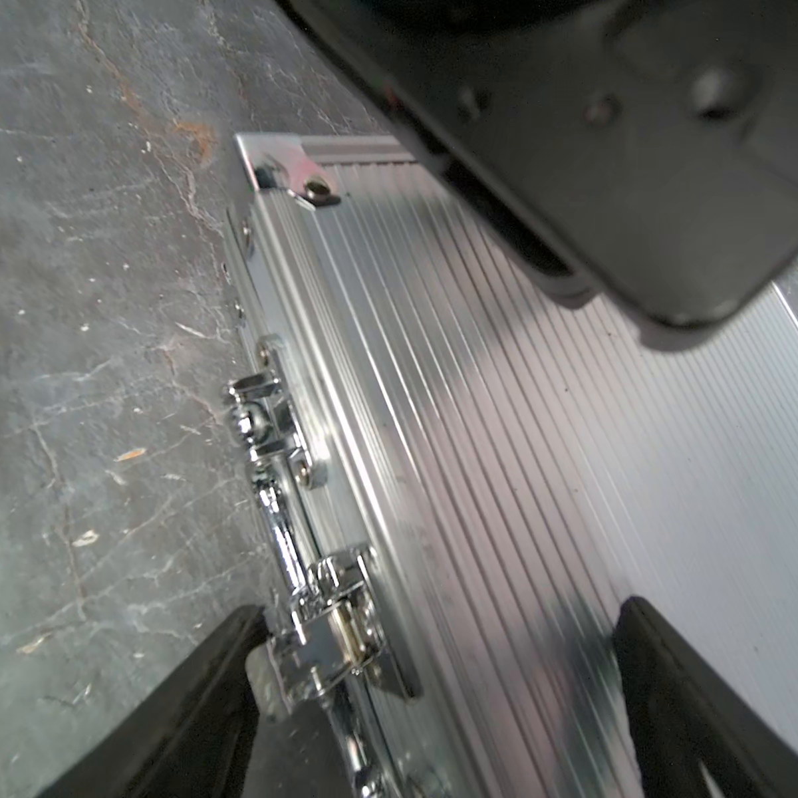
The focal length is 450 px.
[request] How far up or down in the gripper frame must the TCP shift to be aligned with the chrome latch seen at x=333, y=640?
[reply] Up 0.6cm.
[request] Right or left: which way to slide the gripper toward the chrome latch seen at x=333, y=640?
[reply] Left.
